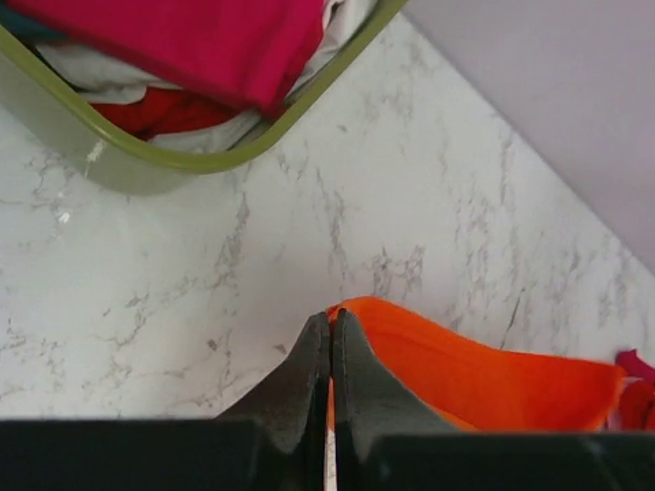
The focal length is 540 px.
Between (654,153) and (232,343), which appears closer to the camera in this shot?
(232,343)

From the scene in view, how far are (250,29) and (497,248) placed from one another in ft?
1.347

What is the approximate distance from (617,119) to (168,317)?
0.521 metres

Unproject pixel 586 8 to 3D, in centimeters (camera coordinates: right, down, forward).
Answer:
(24.7, -22.6, 50.7)

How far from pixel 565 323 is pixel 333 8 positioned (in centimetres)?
50.1

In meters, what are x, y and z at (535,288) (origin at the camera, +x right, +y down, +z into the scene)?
(0.256, 0.053, 0.650)

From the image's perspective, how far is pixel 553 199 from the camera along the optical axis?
0.691 meters

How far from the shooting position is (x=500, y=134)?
66.0cm

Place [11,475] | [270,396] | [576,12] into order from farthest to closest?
[576,12] → [270,396] → [11,475]

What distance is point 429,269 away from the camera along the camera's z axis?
572 mm

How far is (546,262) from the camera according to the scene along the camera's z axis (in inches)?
26.26

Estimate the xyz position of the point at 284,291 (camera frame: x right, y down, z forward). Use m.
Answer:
(-0.039, 0.042, 0.486)

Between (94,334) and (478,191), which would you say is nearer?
(94,334)

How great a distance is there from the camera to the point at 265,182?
494 mm

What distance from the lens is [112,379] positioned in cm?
40.6

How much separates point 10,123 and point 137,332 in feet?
0.595

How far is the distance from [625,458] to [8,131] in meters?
0.456

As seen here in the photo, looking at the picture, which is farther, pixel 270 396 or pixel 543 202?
pixel 543 202

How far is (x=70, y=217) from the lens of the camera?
40.9 centimetres

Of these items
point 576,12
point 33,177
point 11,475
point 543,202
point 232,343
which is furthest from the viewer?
point 543,202

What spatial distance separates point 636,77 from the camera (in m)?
0.540

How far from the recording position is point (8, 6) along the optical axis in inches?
12.68

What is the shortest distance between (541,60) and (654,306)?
428mm
